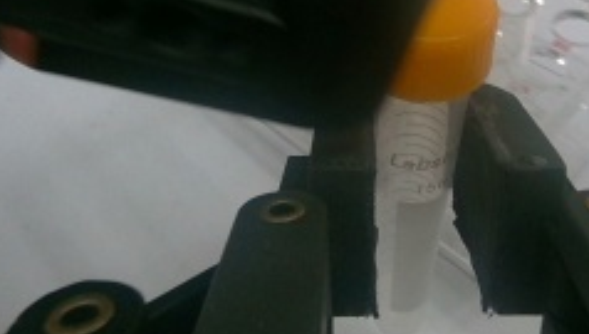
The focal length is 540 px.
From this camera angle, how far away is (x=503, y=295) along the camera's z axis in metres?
0.080

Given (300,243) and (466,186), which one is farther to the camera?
(466,186)

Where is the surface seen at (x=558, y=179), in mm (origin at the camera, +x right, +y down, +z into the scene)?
(36, 2, 70)

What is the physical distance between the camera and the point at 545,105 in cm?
14.5

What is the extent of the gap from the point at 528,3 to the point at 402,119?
12.1cm

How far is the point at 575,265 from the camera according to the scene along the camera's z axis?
0.064 metres

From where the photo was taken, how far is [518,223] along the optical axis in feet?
0.240

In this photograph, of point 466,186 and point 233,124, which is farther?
point 233,124

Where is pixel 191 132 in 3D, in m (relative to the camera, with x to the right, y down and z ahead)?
(-0.046, -0.016, 0.258)

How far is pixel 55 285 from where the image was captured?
22.1cm

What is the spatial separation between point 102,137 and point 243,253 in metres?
0.216

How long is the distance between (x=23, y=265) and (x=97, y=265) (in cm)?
3.0

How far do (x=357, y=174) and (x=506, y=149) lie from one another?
0.84 inches

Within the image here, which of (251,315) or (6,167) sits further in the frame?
(6,167)

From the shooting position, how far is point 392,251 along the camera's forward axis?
10.6 centimetres

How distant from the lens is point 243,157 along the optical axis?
0.800 ft

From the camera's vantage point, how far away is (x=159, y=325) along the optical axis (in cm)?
6.8
